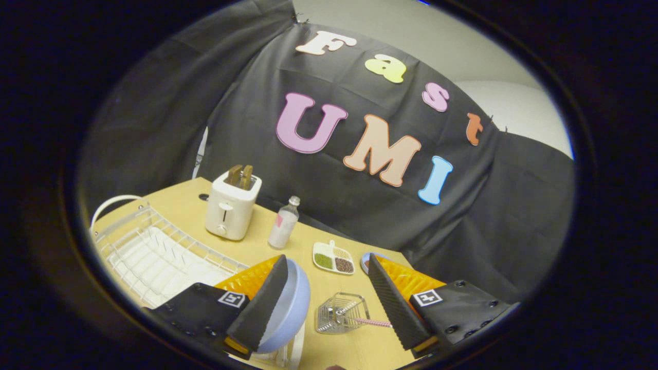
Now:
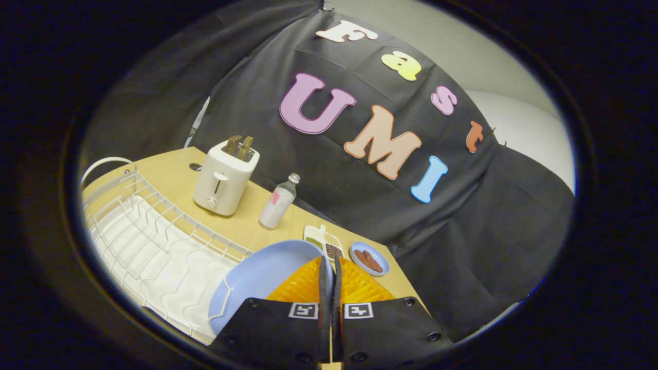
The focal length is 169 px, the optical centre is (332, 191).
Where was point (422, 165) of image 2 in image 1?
[426, 167]
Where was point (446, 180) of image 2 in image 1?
[453, 177]
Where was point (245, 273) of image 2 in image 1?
hidden
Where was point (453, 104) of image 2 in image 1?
[446, 99]
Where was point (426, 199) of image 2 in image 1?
[436, 200]
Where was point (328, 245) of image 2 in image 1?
[337, 259]
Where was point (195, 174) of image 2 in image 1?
[204, 205]
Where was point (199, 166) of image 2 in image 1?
[207, 196]
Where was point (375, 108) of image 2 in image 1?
[368, 117]
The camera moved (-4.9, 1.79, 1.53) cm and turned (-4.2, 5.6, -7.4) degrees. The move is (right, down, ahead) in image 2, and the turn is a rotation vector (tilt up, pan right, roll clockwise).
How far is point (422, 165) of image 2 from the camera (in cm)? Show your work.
In image 1: (426, 167)
Lens distortion: too large to triangulate
Depth: about 78.8 cm
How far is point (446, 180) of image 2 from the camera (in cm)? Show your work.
In image 1: (453, 177)
Lens distortion: too large to triangulate
Depth: about 83.1 cm
